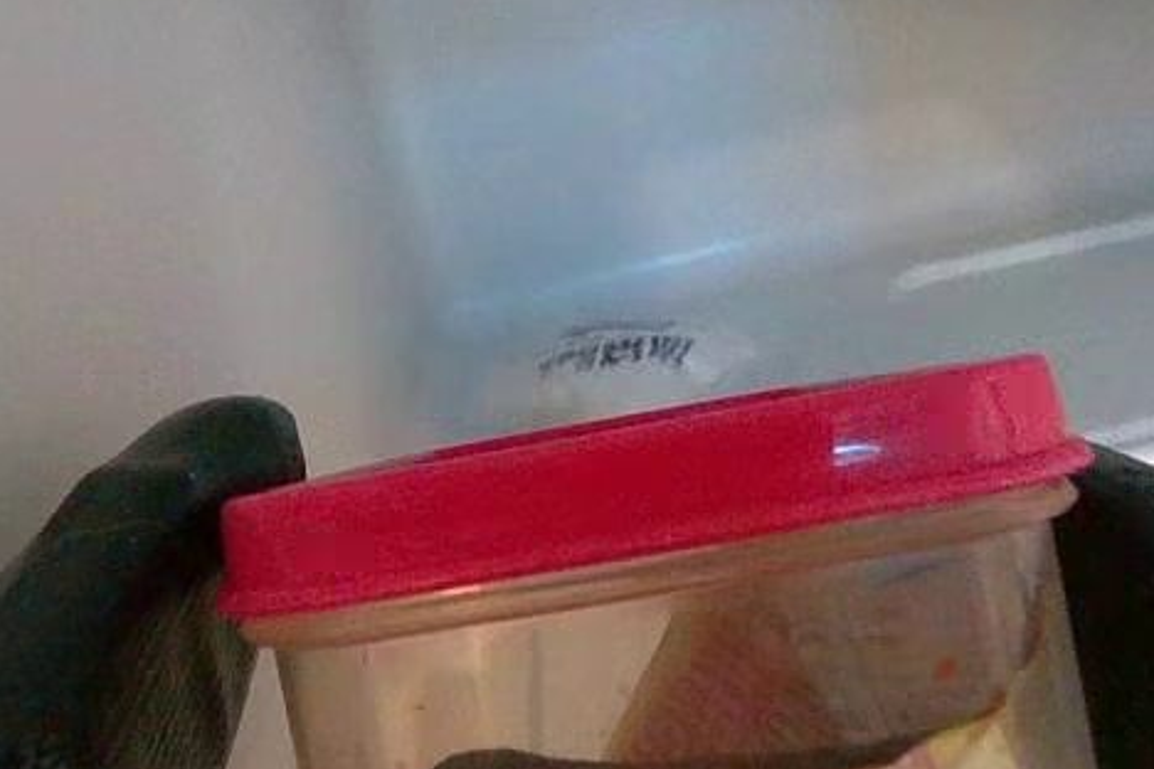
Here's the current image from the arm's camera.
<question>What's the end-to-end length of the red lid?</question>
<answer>about 5.9 centimetres</answer>
